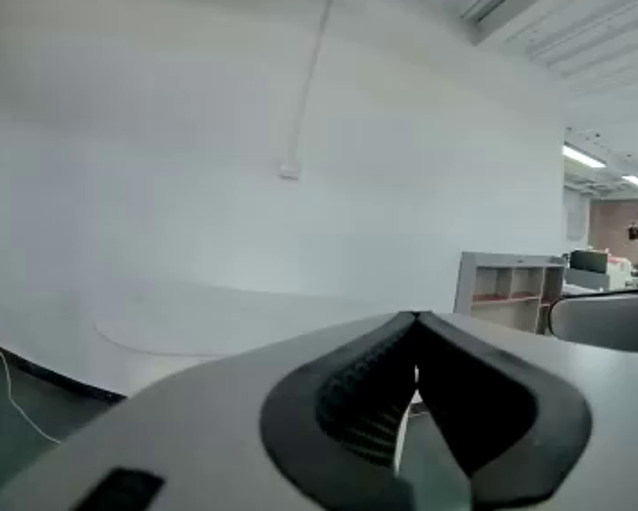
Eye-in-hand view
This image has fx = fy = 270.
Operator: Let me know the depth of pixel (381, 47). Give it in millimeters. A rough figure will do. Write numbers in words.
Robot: One thousand one hundred sixteen millimetres
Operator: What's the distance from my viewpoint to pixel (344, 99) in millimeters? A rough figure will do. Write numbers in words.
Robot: One thousand one hundred sixty-six millimetres
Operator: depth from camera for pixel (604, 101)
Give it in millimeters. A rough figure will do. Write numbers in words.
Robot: One thousand one hundred ninety-eight millimetres
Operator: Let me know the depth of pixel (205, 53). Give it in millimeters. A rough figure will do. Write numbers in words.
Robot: One thousand sixty-nine millimetres
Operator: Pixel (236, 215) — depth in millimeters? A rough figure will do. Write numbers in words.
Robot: One thousand two hundred thirty-five millimetres
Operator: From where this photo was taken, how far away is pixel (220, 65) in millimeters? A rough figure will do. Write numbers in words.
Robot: One thousand eighty-nine millimetres
